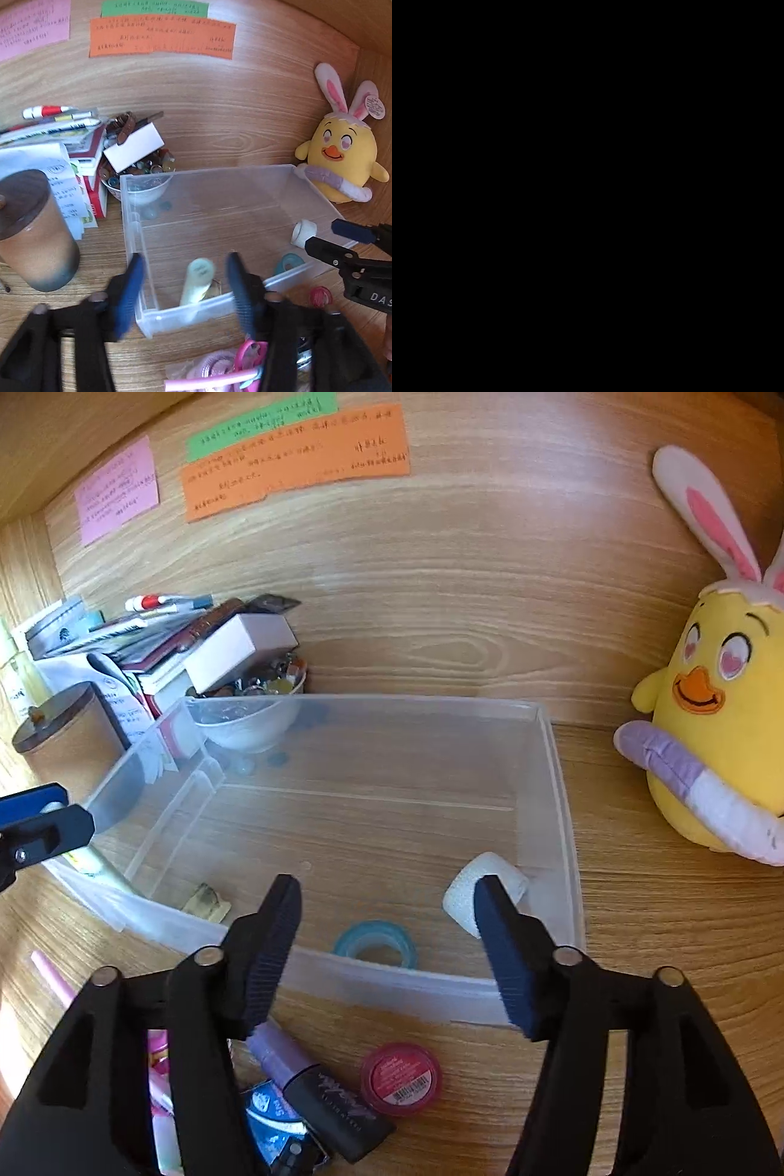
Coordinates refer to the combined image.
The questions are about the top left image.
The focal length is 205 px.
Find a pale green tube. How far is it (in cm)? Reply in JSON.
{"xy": [198, 282], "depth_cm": 11.2}
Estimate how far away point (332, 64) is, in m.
0.26
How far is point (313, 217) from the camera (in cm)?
25.3
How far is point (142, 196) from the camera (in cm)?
25.3
